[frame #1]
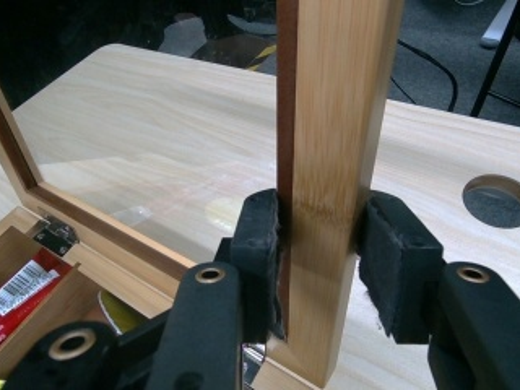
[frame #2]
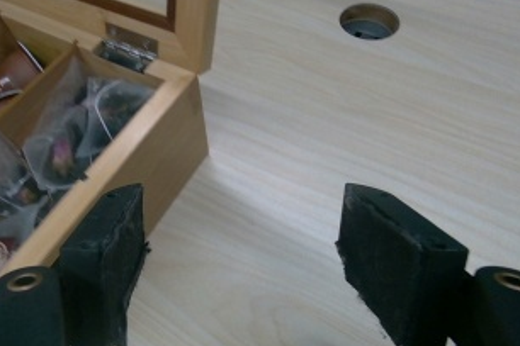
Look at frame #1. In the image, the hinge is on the left.
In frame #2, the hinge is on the left.
